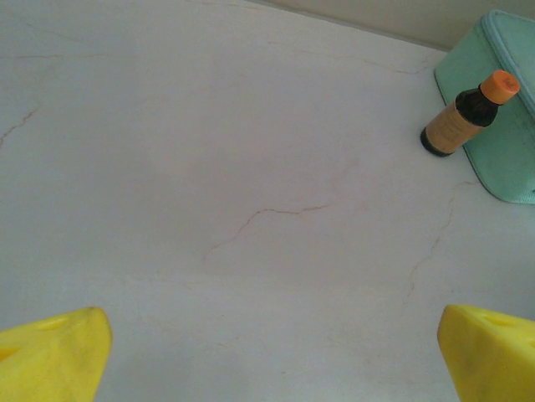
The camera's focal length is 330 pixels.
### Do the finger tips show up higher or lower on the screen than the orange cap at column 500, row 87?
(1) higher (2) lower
(2)

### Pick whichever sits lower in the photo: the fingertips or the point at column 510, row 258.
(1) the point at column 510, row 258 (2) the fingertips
(2)

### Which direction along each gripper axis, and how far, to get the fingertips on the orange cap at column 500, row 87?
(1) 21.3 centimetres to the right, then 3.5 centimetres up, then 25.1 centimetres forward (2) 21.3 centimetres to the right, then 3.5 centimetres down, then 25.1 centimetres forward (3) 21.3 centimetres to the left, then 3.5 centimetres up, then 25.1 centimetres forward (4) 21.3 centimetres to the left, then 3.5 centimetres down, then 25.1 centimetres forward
(1)

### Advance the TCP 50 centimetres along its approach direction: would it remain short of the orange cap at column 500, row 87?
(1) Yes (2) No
(2)

